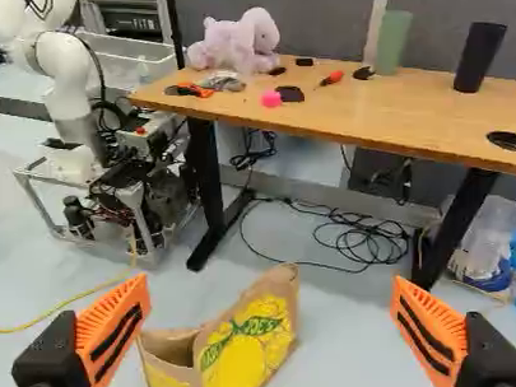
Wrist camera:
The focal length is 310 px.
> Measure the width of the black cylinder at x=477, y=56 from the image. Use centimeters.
7.9 cm.
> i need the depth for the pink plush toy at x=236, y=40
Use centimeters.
91.2 cm.
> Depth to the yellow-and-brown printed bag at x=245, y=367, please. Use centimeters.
87.3 cm.
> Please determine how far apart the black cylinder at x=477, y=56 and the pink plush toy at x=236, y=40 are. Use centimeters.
67.6 cm.
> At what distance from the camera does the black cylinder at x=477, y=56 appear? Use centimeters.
81.4 cm.
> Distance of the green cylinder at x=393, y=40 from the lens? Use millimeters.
918 mm.
